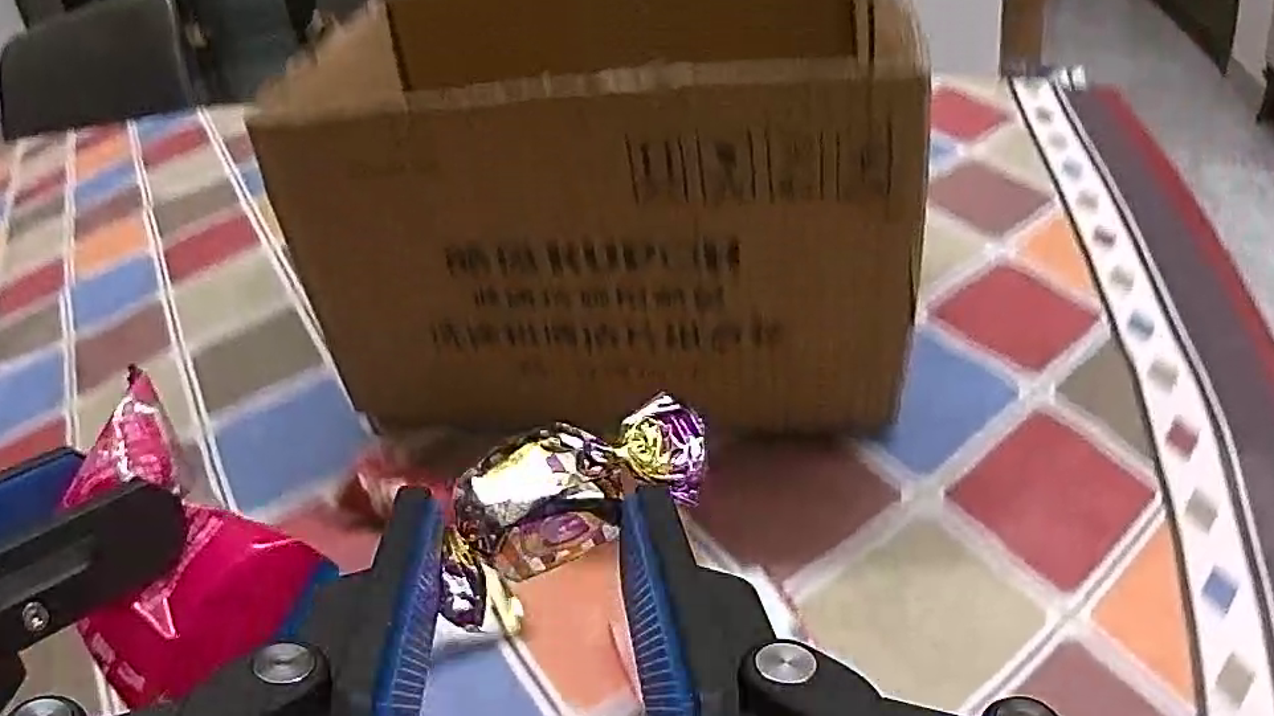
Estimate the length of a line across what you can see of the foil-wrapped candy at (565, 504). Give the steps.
Actual span: about 2.0 cm
Endpoints: (525, 436), (590, 546)
Span in the image = sqrt((590 - 525)^2 + (546 - 436)^2) = 128 px
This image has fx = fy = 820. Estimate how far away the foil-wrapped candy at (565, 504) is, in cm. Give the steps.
Depth = focal length * actual span / span in the image = 820 * 2.0 / 128 = 12.8 cm
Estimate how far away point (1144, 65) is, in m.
1.955
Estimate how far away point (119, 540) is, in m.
0.124
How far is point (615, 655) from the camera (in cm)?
25.2
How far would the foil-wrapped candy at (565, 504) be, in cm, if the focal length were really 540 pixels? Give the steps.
Depth = focal length * actual span / span in the image = 540 * 2.0 / 128 = 8.4 cm
